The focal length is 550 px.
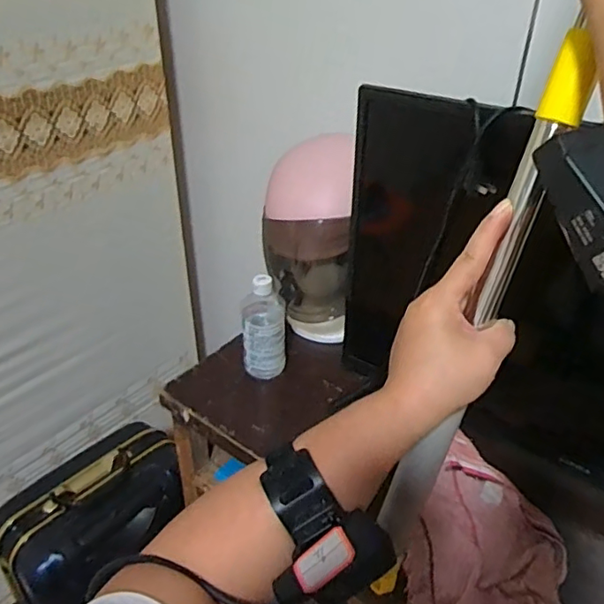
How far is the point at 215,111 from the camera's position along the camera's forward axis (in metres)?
1.332

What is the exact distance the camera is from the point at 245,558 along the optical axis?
33.4cm

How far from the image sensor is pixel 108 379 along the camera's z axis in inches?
52.11

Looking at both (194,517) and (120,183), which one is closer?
(194,517)

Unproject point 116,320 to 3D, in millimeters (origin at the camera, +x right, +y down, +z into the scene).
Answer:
(-433, 44, 1290)

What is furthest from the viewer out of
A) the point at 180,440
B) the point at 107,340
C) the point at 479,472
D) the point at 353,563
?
the point at 107,340

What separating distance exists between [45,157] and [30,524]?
667 millimetres

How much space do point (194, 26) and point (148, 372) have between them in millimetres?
828

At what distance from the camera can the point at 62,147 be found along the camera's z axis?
1021 millimetres

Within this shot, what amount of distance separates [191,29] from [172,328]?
2.318ft

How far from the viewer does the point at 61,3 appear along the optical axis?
3.033 feet

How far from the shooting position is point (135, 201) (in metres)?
1.206

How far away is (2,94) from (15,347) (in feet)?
1.599

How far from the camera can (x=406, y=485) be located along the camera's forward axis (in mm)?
408

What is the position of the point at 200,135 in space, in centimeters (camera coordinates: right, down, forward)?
(-24.7, -40.6, 135.2)

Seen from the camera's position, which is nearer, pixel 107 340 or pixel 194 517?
pixel 194 517

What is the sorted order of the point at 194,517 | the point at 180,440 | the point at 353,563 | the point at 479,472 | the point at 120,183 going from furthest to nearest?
the point at 120,183 > the point at 180,440 > the point at 479,472 > the point at 194,517 > the point at 353,563

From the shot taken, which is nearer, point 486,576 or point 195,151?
point 486,576

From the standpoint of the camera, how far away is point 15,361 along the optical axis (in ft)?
3.710

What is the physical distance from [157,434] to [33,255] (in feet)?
1.460

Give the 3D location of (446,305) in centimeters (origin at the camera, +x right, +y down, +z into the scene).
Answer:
(9.1, 0.3, 34.9)

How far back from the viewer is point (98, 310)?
1247 mm

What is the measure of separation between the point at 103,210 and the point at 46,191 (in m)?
0.138
